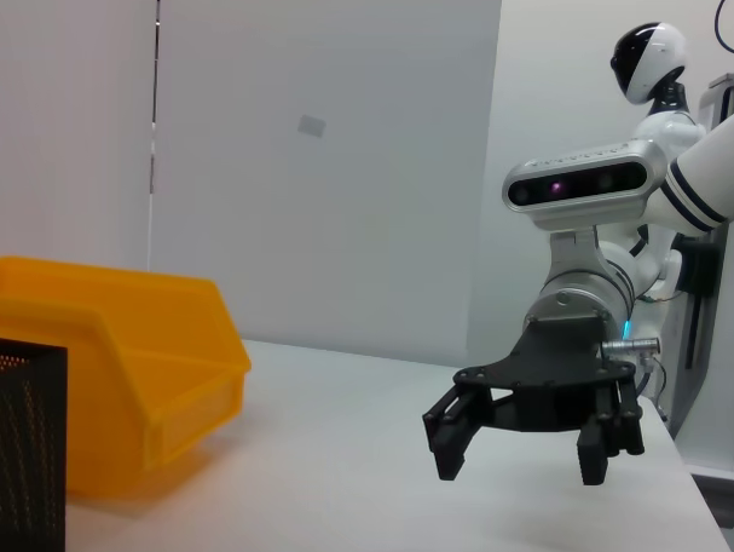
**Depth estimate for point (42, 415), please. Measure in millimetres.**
351 millimetres

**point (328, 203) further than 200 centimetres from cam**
Nope

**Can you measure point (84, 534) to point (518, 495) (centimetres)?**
27.4 centimetres

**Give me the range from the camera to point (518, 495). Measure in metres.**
0.502 metres

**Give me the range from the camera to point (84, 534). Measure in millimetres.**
406 millimetres

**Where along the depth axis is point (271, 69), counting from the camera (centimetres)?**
85.4 centimetres

